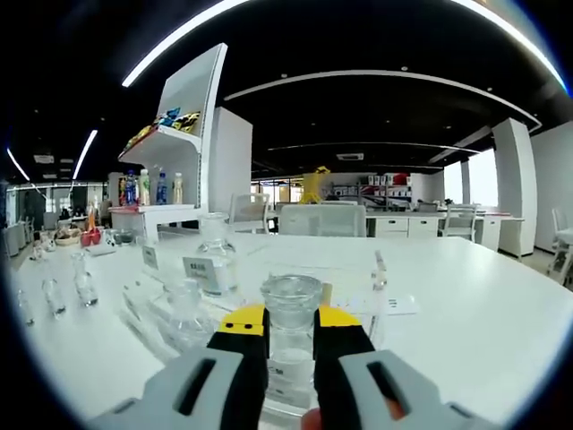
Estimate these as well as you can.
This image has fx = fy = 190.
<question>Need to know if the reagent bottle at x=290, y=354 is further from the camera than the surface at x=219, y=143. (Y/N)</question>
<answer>N.</answer>
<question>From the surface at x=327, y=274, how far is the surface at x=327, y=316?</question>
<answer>0.350 metres.</answer>
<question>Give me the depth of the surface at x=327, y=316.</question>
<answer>0.088 metres.</answer>
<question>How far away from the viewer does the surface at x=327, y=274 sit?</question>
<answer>0.423 metres.</answer>
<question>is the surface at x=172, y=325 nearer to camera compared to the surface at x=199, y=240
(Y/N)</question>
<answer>Y.</answer>
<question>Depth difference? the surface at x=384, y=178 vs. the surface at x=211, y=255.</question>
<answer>5.166 metres.</answer>
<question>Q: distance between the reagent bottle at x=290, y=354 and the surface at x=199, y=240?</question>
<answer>0.847 metres.</answer>
